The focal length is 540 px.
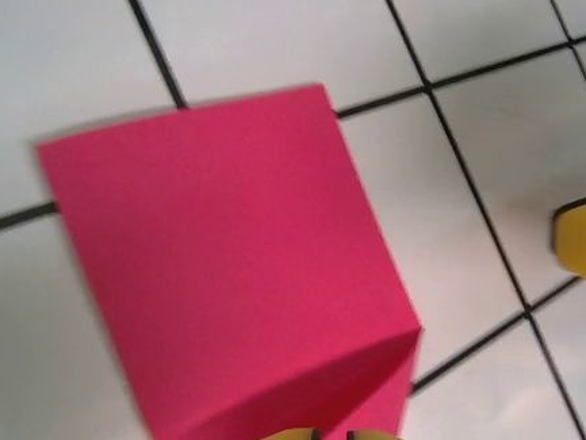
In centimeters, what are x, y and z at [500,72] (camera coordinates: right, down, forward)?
(9.3, -6.6, 23.9)

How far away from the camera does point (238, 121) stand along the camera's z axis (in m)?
0.182

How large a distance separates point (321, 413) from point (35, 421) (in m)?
0.082

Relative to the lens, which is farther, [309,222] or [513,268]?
[513,268]

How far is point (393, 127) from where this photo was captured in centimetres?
20.7

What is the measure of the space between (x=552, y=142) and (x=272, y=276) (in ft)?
0.502

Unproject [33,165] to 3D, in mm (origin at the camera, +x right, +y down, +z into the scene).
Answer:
(-72, -15, 155)

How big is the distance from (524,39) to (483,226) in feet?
0.328

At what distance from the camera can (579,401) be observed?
0.694 ft

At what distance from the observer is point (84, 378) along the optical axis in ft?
0.479

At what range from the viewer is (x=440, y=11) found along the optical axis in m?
0.233

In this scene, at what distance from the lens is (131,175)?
0.164 metres

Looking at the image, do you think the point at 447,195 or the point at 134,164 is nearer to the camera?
the point at 134,164

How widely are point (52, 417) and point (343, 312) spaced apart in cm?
9.2

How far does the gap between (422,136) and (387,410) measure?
10.6cm

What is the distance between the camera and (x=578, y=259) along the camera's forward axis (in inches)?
5.68

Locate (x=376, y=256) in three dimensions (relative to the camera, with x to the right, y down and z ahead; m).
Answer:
(0.030, 0.013, 0.190)

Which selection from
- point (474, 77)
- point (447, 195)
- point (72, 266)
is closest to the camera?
point (72, 266)

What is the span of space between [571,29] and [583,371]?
16.9 cm

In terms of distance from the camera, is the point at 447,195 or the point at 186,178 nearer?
the point at 186,178

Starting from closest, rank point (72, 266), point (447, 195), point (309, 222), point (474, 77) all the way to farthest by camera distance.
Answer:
point (72, 266) < point (309, 222) < point (447, 195) < point (474, 77)

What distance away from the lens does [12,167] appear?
0.153 meters

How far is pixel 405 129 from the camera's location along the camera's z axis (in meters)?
0.210
